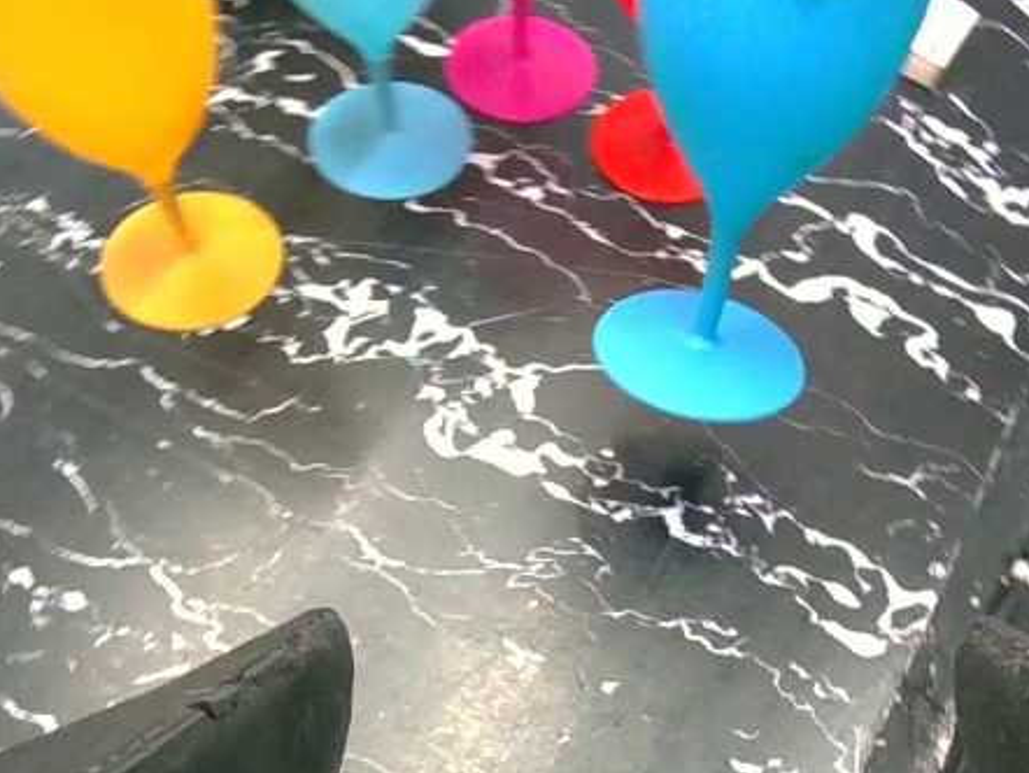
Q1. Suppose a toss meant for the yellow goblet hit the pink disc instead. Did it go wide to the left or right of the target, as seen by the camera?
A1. Right.

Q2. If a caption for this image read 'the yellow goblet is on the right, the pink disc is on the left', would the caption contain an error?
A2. Yes.

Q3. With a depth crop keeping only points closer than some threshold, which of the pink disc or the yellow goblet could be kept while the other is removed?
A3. The yellow goblet.

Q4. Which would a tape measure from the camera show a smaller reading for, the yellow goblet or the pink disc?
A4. The yellow goblet.

